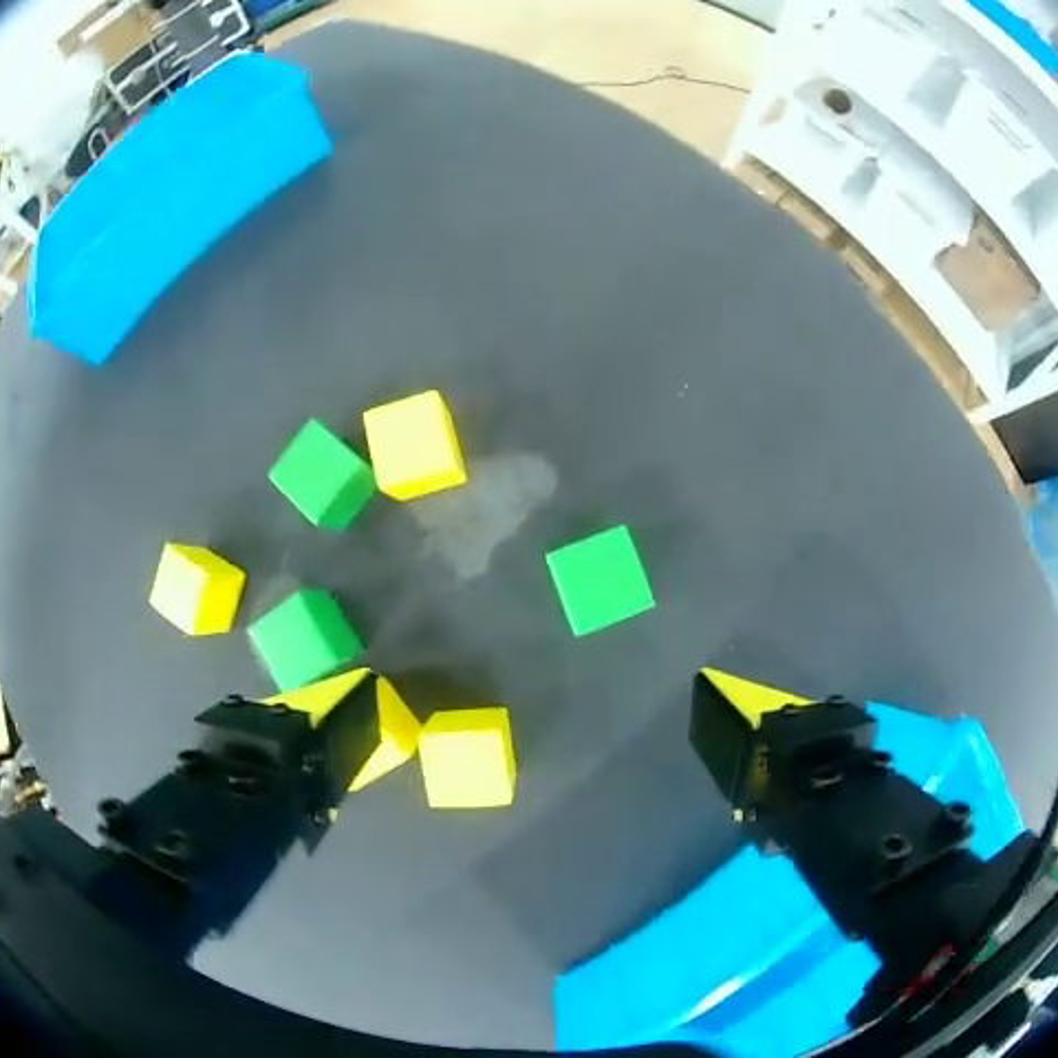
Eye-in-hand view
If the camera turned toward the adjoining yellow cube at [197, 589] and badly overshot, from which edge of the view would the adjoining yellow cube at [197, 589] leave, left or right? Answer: right
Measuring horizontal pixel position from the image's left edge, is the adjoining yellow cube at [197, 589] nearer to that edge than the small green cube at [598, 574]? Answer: yes
